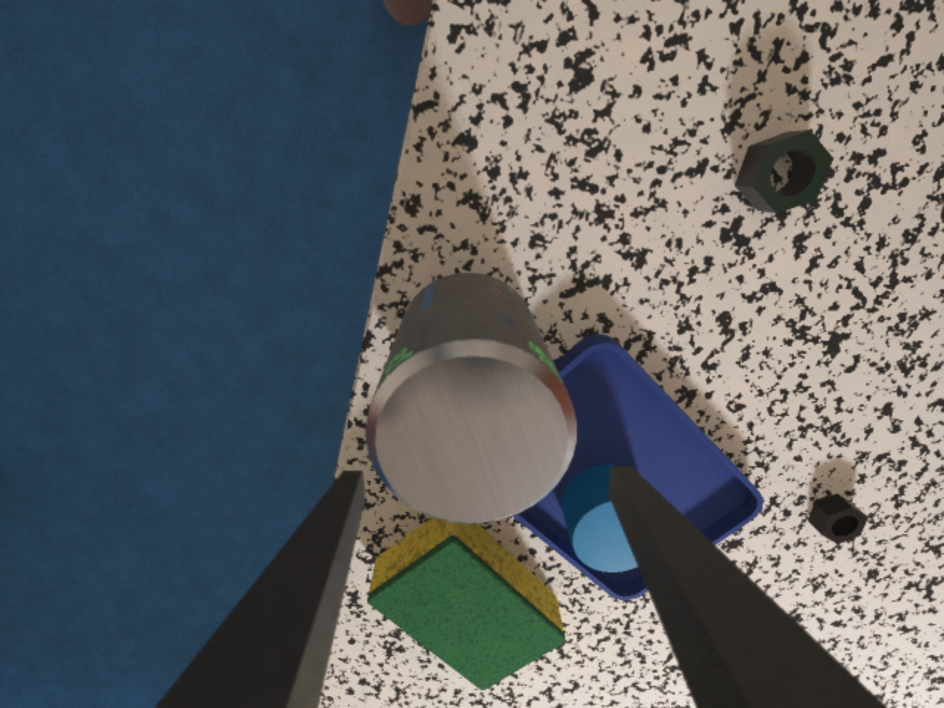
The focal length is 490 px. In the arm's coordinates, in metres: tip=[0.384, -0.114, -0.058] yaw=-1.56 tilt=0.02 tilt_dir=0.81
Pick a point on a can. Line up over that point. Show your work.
Can: at (469, 406)
Going straight down, the gripper lands at: (484, 439)
Error right in the picture ≈ -0.005 m
Error up in the picture ≈ 0.013 m
Picture right, in the arm's axes = (cos(yaw), sin(yaw)) = (cos(-1.56), sin(-1.56)) = (0.011, -1.000)
Picture up, in the arm's axes = (-sin(yaw), cos(yaw)) = (1.000, 0.011)
Move = error right * picture right + error up * picture up = -0.005 * (0.011, -1.000) + 0.013 * (1.000, 0.011) = (0.013, 0.005) m
Target = tip + move = (0.384, -0.114) + (0.013, 0.005) = (0.397, -0.109) m
Length of the move = sqrt(0.013^2 + 0.005^2) = 0.014 m
Already lined up (within 0.02 m)? 0.014 < 0.02, so yes
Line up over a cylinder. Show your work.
Cylinder: at (595, 522)
Going straight down, the gripper lands at: (484, 439)
Error right in the picture ≈ 0.067 m
Error up in the picture ≈ -0.100 m
Picture right, in the arm's axes = (cos(yaw), sin(yaw)) = (cos(-1.56), sin(-1.56)) = (0.011, -1.000)
Picture up, in the arm's axes = (-sin(yaw), cos(yaw)) = (1.000, 0.011)
Move = error right * picture right + error up * picture up = 0.067 * (0.011, -1.000) + (-0.100) * (1.000, 0.011) = (-0.099, -0.068) m
Target = tip + move = (0.384, -0.114) + (-0.099, -0.068) = (0.285, -0.182) m
Length of the move = sqrt((-0.099)^2 + (-0.068)^2) = 0.120 m
Already lined up (within 0.02 m)? 0.120 >= 0.02, so no
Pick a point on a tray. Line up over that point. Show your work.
Tray: at (643, 443)
Going straight down, the gripper lands at: (484, 439)
Error right in the picture ≈ 0.101 m
Error up in the picture ≈ -0.069 m
Picture right, in the arm's axes = (cos(yaw), sin(yaw)) = (cos(-1.56), sin(-1.56)) = (0.011, -1.000)
Picture up, in the arm's axes = (-sin(yaw), cos(yaw)) = (1.000, 0.011)
Move = error right * picture right + error up * picture up = 0.101 * (0.011, -1.000) + (-0.069) * (1.000, 0.011) = (-0.068, -0.102) m
Target = tip + move = (0.384, -0.114) + (-0.068, -0.102) = (0.316, -0.216) m
Length of the move = sqrt((-0.068)^2 + (-0.102)^2) = 0.123 m
Already lined up (within 0.02 m)? 0.123 >= 0.02, so no
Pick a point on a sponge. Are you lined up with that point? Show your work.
Sponge: at (466, 601)
Going straight down, the gripper lands at: (484, 439)
Error right in the picture ≈ -0.006 m
Error up in the picture ≈ -0.159 m
Picture right, in the arm's axes = (cos(yaw), sin(yaw)) = (cos(-1.56), sin(-1.56)) = (0.011, -1.000)
Picture up, in the arm's axes = (-sin(yaw), cos(yaw)) = (1.000, 0.011)
Move = error right * picture right + error up * picture up = -0.006 * (0.011, -1.000) + (-0.159) * (1.000, 0.011) = (-0.159, 0.004) m
Target = tip + move = (0.384, -0.114) + (-0.159, 0.004) = (0.225, -0.110) m
Length of the move = sqrt((-0.159)^2 + 0.004^2) = 0.159 m
Lined up (within 0.02 m)? 0.159 >= 0.02, so no
